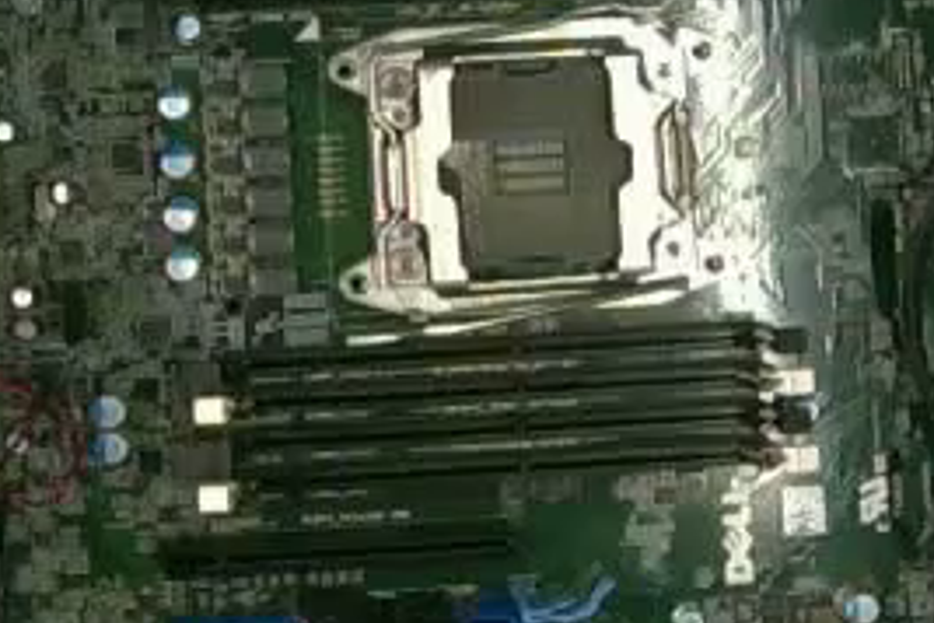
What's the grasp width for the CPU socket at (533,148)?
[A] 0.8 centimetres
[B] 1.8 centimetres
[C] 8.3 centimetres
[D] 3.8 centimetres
C
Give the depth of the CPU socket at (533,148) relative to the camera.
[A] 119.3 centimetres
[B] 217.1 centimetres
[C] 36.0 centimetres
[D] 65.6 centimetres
C
